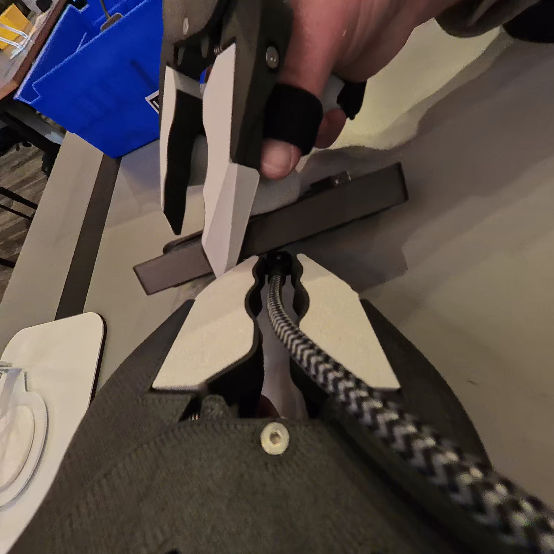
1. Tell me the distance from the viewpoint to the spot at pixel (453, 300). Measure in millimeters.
133 mm
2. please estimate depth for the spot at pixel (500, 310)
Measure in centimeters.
12.3 cm
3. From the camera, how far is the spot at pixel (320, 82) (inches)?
4.0 in
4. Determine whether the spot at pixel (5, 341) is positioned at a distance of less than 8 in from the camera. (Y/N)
N
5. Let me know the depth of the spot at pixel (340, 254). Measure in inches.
6.6 in
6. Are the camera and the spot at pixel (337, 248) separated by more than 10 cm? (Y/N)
Y
